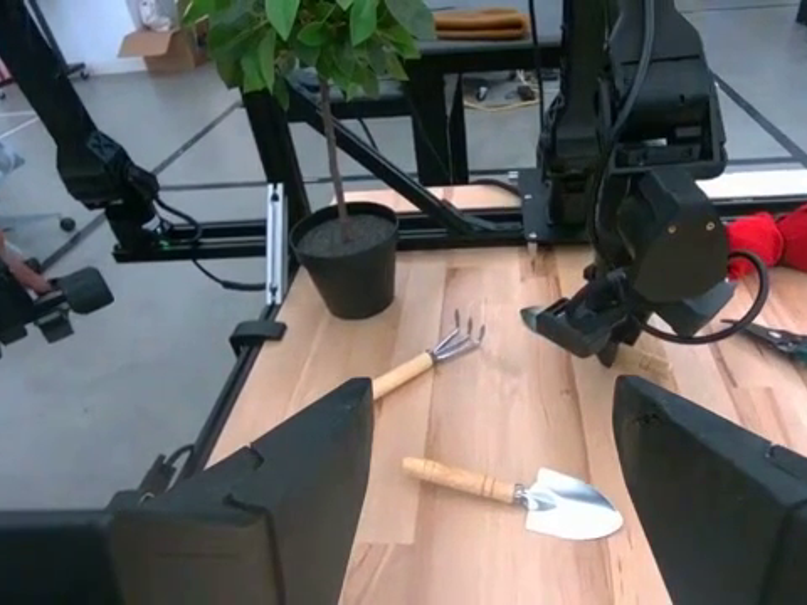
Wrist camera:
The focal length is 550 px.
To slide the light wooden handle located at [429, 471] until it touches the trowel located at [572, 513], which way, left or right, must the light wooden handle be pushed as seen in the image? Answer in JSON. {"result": "right"}
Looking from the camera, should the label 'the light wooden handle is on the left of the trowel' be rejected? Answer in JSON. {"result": "no"}
